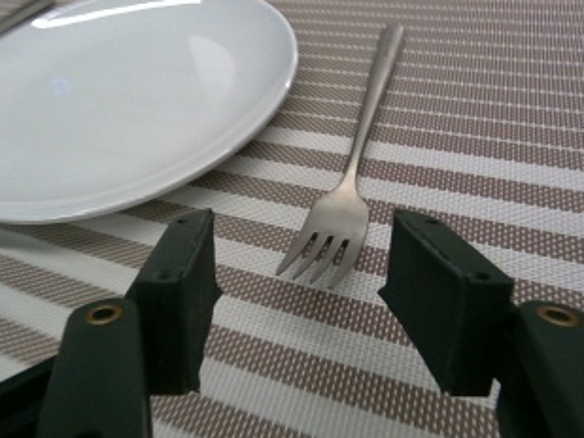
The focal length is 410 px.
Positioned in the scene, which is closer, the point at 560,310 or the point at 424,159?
the point at 560,310

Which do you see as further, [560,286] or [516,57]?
[516,57]

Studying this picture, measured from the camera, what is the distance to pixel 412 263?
0.289 ft

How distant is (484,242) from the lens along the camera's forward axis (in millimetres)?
152

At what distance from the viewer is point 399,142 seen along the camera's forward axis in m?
0.19

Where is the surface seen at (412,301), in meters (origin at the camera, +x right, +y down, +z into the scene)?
(0.025, 0.017, 0.088)

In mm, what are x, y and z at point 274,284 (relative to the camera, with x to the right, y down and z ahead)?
(-6, 23, 148)

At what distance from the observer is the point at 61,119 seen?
21.4cm

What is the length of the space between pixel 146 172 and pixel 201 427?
4.35 inches

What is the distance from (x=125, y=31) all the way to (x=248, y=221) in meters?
0.18

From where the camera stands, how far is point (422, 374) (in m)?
0.12

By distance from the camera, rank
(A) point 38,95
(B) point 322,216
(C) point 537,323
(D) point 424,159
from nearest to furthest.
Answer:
(C) point 537,323, (B) point 322,216, (D) point 424,159, (A) point 38,95

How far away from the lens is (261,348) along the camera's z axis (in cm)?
13.4

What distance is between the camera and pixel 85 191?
17.5 cm

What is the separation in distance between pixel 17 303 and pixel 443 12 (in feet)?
0.88

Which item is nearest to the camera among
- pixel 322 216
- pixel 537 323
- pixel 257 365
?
pixel 537 323

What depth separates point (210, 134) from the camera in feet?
0.64

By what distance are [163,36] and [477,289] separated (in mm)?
251

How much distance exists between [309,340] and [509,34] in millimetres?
203

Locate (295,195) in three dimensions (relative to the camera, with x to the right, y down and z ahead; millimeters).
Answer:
(1, -10, 173)

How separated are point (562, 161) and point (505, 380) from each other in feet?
0.44

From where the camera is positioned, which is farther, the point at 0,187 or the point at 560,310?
the point at 0,187

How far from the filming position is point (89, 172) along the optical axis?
185 millimetres
